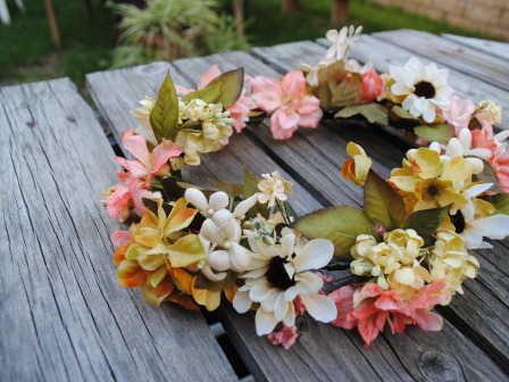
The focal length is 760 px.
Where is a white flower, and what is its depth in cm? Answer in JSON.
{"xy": [285, 281], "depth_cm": 37.4}
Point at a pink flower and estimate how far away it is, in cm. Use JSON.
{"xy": [386, 309], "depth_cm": 36.0}
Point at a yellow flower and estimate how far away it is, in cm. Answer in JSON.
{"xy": [160, 251], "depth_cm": 37.0}
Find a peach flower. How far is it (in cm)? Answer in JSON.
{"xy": [285, 104], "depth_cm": 55.2}
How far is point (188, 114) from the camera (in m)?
0.477
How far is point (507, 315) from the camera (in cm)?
39.0
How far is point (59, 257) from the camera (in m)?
0.423
